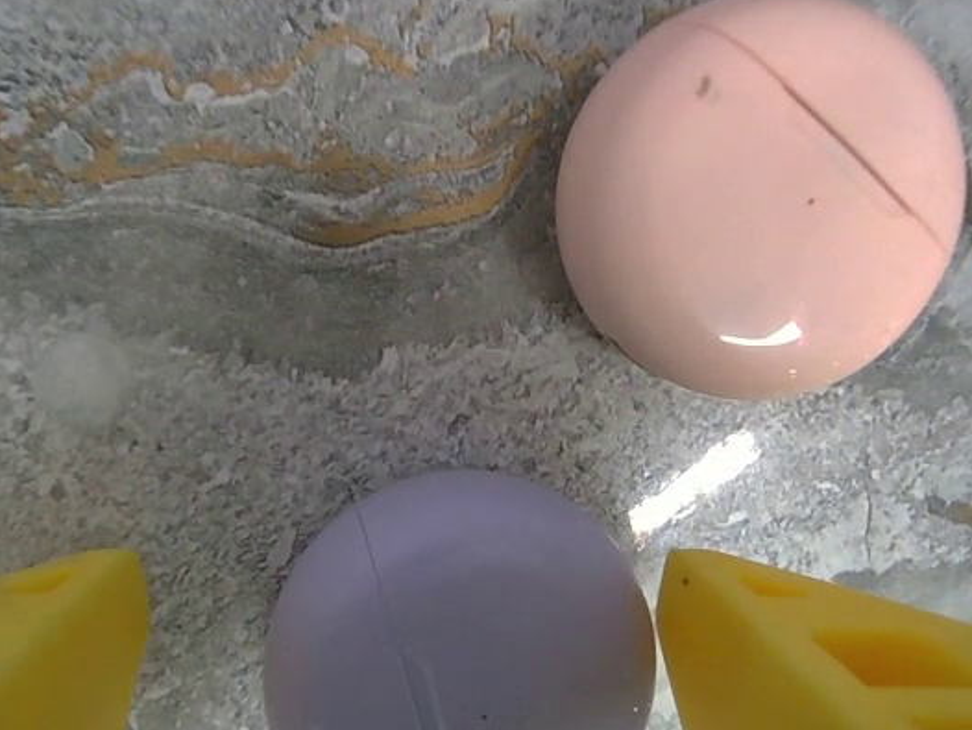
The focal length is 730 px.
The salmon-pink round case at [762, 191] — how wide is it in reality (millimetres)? It measures about 47 millimetres.
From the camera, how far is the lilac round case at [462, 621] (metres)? Around 0.081 metres.
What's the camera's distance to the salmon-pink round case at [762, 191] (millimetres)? Estimated at 80 millimetres.
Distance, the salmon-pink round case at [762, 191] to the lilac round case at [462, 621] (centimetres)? I'd say 5.9 centimetres.
